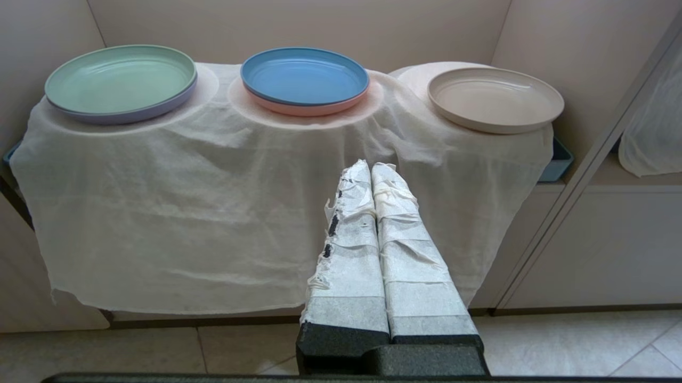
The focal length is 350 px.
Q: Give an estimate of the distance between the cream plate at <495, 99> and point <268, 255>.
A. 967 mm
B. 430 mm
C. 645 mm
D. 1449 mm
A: B
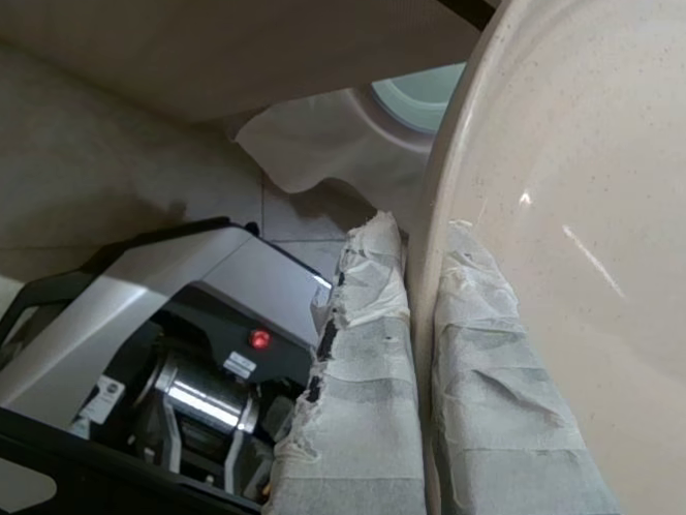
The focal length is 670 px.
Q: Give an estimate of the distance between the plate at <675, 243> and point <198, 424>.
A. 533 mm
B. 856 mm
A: B
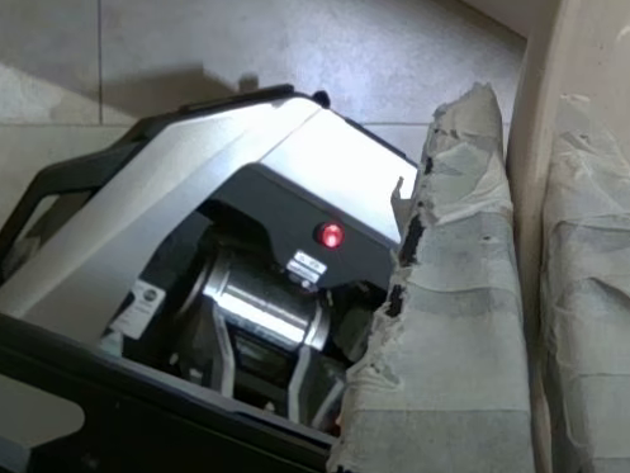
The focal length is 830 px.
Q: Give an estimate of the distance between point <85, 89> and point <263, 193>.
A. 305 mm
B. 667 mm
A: A
